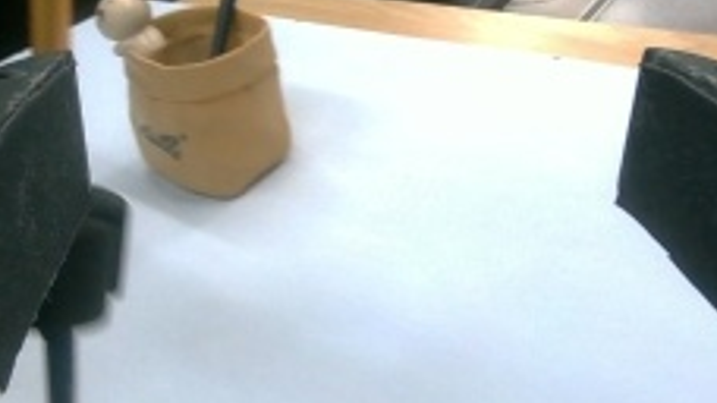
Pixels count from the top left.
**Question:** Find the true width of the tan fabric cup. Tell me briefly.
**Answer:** Close to 7.8 cm.

